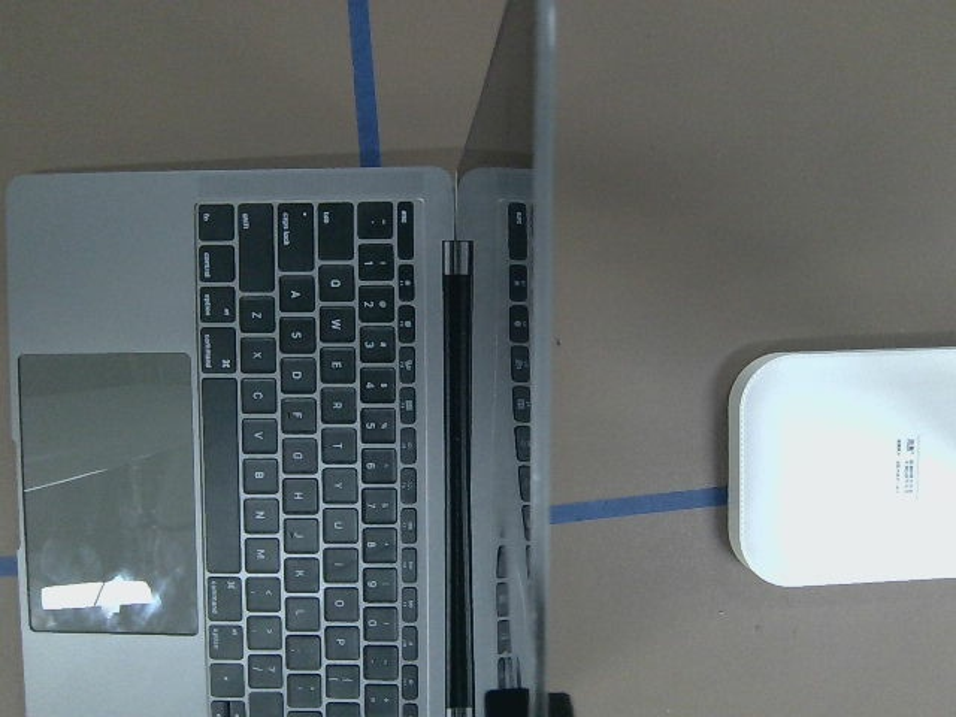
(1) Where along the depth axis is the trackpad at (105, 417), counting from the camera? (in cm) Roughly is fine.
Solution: ~33 centimetres
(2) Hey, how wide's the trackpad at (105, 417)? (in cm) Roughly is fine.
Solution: ~8 centimetres
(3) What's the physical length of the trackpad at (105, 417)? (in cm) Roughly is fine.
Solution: ~14 centimetres
